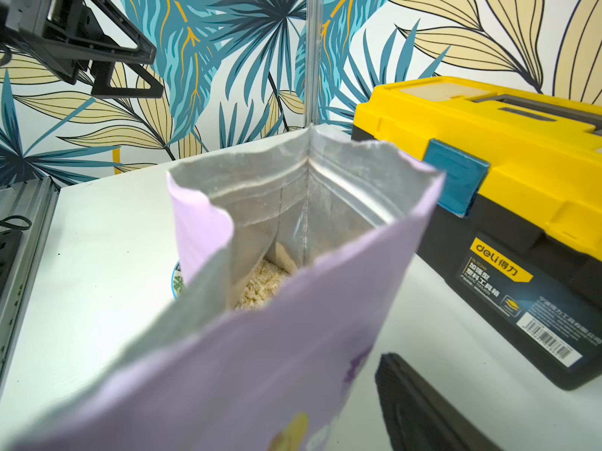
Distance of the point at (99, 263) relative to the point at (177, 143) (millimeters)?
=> 410mm
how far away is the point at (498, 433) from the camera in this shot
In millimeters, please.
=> 233mm
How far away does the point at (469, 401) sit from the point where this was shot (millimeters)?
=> 249mm
